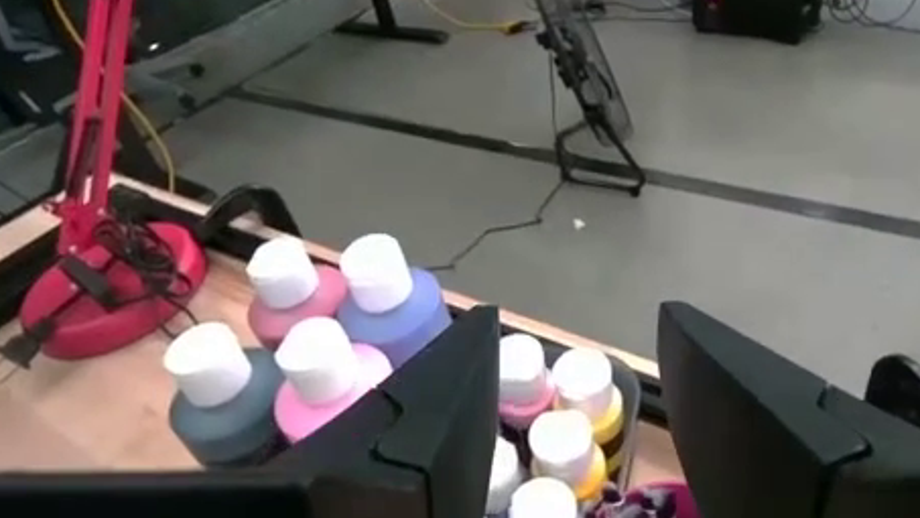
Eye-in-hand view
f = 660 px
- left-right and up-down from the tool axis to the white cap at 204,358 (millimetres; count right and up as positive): (-141, -91)
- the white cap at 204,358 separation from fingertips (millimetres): 212
